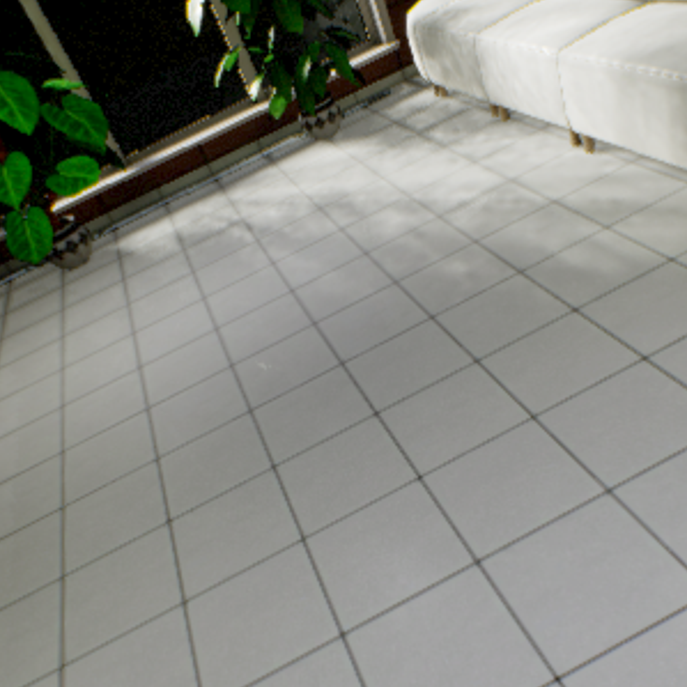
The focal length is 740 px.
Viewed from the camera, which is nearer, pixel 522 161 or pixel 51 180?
pixel 522 161

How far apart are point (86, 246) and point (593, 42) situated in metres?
4.10

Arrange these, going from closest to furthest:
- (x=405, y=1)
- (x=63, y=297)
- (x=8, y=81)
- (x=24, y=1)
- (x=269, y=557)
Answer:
(x=269, y=557), (x=8, y=81), (x=63, y=297), (x=24, y=1), (x=405, y=1)

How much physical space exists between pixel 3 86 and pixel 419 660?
4890mm

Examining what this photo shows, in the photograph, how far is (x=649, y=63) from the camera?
3.66 meters

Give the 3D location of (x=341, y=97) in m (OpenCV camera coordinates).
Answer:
(0.00, -2.20, 7.17)

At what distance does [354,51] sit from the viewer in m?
7.20

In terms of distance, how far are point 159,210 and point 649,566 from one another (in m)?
5.63

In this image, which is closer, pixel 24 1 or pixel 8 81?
pixel 8 81

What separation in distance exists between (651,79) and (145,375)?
3035 millimetres

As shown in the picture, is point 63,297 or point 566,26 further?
point 63,297

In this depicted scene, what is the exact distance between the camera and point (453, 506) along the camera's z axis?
2.57m

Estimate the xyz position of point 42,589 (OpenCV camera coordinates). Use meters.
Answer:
(-1.27, 1.05, 3.04)

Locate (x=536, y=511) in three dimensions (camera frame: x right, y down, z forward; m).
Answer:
(0.66, 0.58, 2.41)

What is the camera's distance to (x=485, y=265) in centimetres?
390

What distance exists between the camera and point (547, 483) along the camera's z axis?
98.4 inches

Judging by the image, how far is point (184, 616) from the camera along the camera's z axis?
260 centimetres

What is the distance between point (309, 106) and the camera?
6.37 metres

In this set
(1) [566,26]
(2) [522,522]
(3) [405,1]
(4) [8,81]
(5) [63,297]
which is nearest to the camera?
(2) [522,522]

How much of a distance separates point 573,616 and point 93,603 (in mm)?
1872

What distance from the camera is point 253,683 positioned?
2251 millimetres

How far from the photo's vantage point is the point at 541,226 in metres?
4.03

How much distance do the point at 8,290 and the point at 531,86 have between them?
4.54 meters
